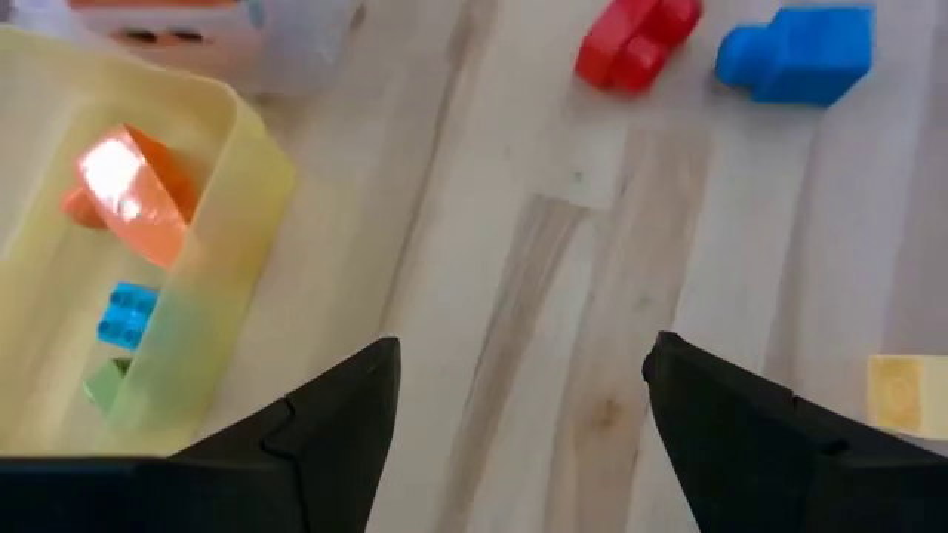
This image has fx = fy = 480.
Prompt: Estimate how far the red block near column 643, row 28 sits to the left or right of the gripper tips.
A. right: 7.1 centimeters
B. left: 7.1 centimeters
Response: A

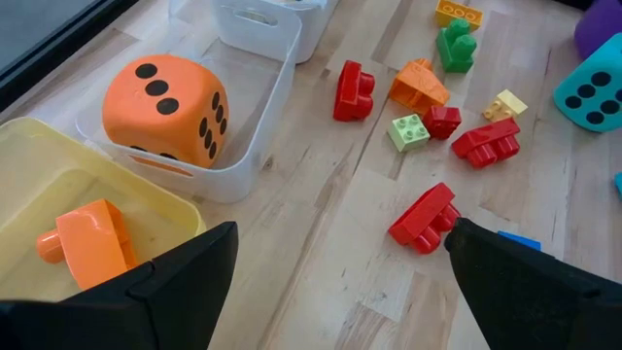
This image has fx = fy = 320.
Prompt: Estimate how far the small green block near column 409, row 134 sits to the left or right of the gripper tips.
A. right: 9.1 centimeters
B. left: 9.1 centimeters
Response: A

